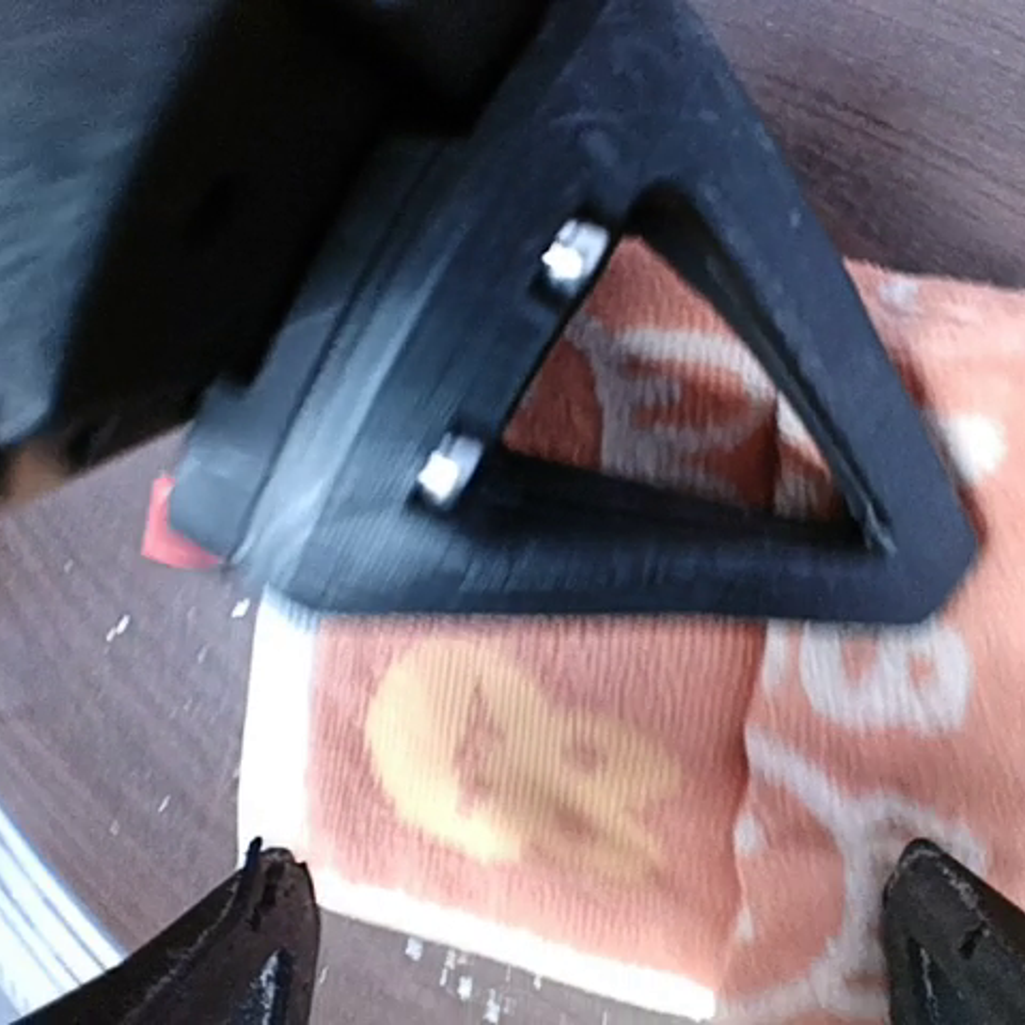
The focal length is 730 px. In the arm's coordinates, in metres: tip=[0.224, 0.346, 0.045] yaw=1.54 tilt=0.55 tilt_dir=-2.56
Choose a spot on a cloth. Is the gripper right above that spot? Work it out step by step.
Cloth: at (654, 812)
Spot straight below the gripper: (635, 846)
Gap right in the image ~ 0.004 m
Gap up in the image ~ 0.006 m
Image right, in the arm's axes = (cos(yaw), sin(yaw)) = (cos(1.54), sin(1.54)) = (0.031, 1.000)
Image up, in the arm's axes = (-sin(yaw), cos(yaw)) = (-1.000, 0.031)
Move = gap right * image right + gap up * image up = 0.004 * (0.031, 1.000) + 0.006 * (-1.000, 0.031) = (-0.006, 0.004) m
New position = tip + move = (0.224, 0.346) + (-0.006, 0.004) = (0.218, 0.350) m
Length of the move = sqrt((-0.006)**2 + 0.004**2) = 0.007 m
Lined up (within 0.02 m)? 0.007 < 0.02, so yes
